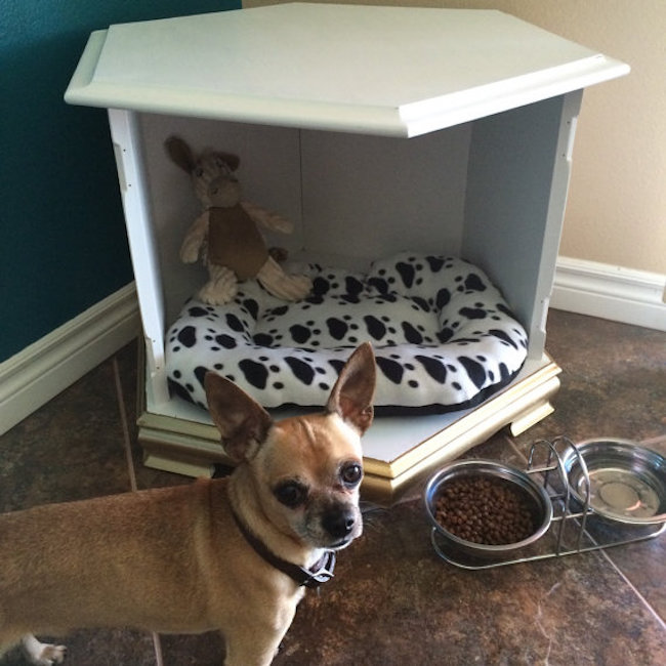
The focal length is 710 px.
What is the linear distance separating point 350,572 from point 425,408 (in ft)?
0.98

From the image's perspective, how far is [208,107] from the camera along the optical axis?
0.96 metres

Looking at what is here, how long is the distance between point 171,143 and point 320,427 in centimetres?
84

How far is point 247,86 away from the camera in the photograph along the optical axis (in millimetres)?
1006

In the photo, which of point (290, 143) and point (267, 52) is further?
point (290, 143)

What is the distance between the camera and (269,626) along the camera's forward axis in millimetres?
876

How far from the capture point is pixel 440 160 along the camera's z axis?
1.62 metres

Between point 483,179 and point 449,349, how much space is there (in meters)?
0.45

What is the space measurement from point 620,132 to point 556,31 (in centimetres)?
26

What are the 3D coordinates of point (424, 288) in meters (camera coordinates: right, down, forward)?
(0.21, -0.10, 1.60)

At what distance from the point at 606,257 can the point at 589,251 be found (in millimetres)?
40

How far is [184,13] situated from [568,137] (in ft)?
3.14

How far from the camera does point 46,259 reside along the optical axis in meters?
1.42

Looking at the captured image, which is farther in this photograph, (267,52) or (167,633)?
(267,52)

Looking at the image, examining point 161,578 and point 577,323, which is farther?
point 577,323

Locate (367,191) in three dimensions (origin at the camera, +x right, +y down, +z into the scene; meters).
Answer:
(0.08, -0.34, 1.72)

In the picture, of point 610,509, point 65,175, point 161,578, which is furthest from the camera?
point 65,175

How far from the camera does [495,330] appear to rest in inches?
53.2

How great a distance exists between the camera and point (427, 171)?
5.39ft

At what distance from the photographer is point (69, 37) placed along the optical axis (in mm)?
1356

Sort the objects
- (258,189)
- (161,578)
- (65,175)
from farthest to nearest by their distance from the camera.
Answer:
1. (258,189)
2. (65,175)
3. (161,578)

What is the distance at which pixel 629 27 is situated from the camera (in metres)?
1.47

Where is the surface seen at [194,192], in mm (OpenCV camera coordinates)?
(-301, -305, 1540)
